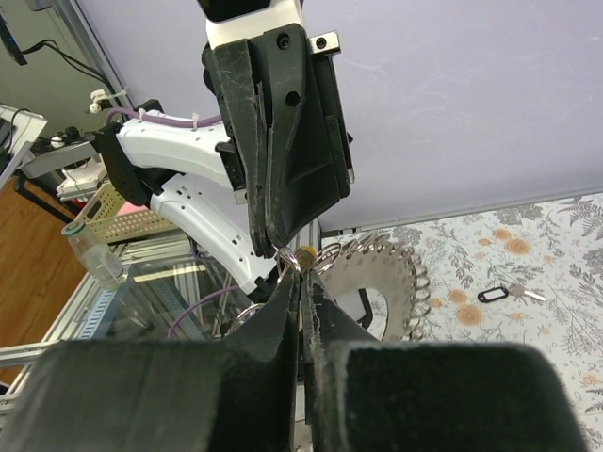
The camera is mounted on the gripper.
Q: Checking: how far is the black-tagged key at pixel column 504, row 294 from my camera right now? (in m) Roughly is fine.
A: 0.59 m
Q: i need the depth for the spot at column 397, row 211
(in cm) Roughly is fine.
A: 84 cm
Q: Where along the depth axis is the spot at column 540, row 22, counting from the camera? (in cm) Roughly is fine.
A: 59 cm
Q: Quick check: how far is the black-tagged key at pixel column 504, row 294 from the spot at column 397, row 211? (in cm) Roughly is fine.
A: 31 cm
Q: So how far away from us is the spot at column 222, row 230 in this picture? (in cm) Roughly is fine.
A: 52 cm
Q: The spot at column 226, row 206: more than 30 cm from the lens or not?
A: yes
